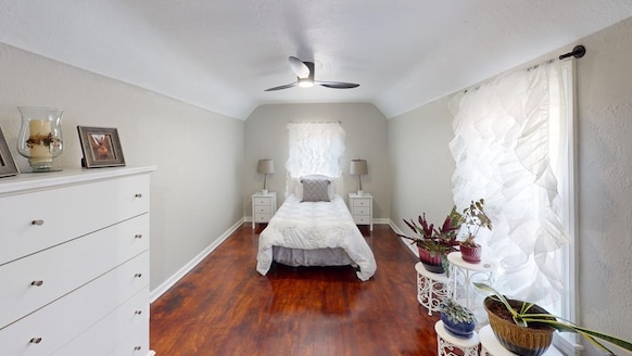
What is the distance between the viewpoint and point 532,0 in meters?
1.33

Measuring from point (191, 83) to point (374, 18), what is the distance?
198cm

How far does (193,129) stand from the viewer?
3147 mm

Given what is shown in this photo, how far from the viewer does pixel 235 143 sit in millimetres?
4602

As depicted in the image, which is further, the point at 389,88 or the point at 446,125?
the point at 389,88

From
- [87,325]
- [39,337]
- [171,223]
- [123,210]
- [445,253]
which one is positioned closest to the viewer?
[39,337]

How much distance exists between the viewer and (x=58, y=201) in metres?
1.07

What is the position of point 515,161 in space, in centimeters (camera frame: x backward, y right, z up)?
(-171, 130, 11)

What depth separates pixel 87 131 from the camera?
152cm

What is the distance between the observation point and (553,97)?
1.53 meters

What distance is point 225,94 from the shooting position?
346cm

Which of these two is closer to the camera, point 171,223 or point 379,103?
point 171,223

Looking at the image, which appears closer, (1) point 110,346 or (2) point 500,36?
(1) point 110,346

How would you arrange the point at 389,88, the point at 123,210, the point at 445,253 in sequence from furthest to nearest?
the point at 389,88 > the point at 445,253 > the point at 123,210

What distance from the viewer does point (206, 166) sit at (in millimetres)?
3519

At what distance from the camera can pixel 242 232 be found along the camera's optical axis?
4511 millimetres

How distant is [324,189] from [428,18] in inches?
121

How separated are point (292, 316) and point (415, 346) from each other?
976 millimetres

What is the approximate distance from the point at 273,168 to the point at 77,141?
129 inches

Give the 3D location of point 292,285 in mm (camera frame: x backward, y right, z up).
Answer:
(-2702, -260, -1156)

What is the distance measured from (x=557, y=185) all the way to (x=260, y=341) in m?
2.16

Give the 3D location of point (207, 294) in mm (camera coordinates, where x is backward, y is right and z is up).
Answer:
(-2485, -1085, -1163)

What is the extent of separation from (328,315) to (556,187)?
72.3 inches
